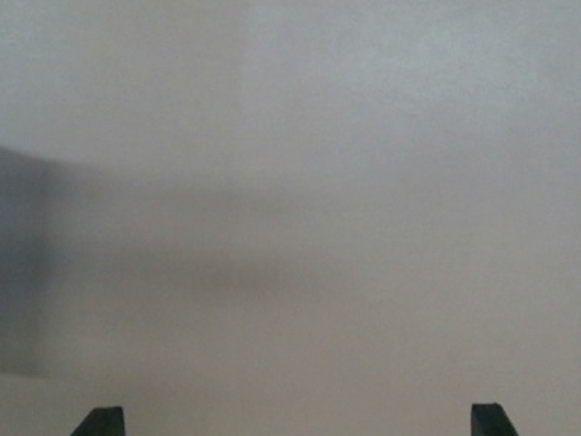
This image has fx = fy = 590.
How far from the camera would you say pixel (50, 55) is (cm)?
roughly 67 centimetres
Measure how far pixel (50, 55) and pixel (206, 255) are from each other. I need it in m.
roughly 0.28 metres
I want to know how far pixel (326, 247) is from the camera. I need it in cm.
roughly 69 centimetres
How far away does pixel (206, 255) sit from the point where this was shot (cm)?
roughly 70 centimetres
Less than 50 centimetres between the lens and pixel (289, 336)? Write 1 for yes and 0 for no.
0
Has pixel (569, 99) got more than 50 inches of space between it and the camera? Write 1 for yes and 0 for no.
0
